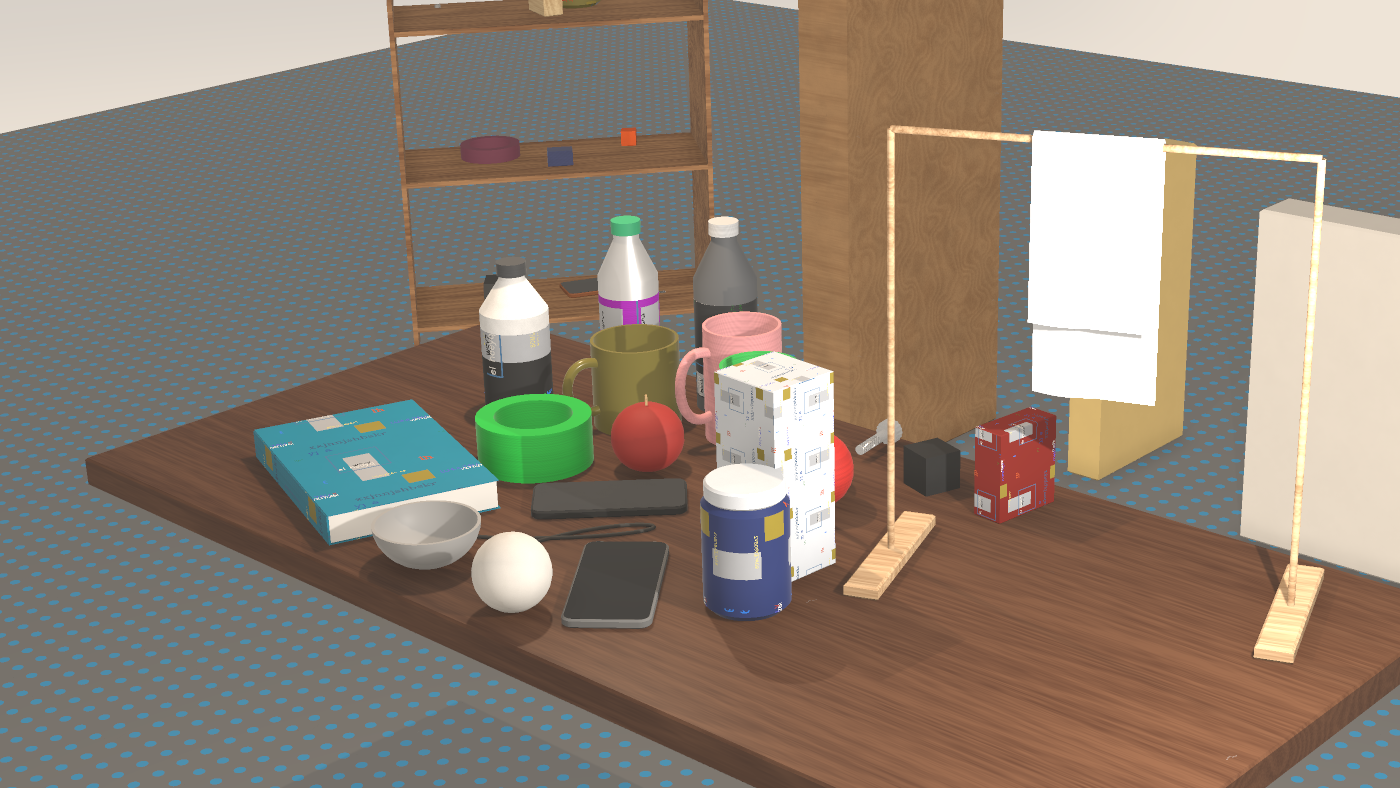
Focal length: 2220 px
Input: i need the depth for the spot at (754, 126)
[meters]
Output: about 6.24 metres
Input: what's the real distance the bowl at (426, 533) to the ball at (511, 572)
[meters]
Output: about 0.19 metres
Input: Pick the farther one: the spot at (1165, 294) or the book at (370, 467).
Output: the spot at (1165, 294)
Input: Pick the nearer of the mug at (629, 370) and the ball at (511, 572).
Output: the ball
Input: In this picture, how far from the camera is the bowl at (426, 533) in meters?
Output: about 1.97 metres
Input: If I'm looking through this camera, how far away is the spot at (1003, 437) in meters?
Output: about 1.95 metres
